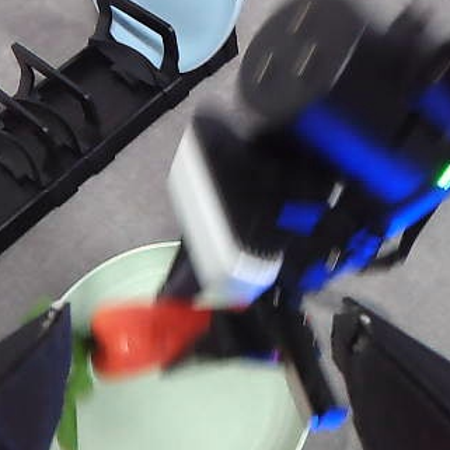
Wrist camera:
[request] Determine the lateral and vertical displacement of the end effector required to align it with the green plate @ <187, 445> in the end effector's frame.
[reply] 1.2 centimetres to the left, then 23.5 centimetres down
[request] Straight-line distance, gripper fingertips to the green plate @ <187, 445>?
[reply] 32.6 centimetres
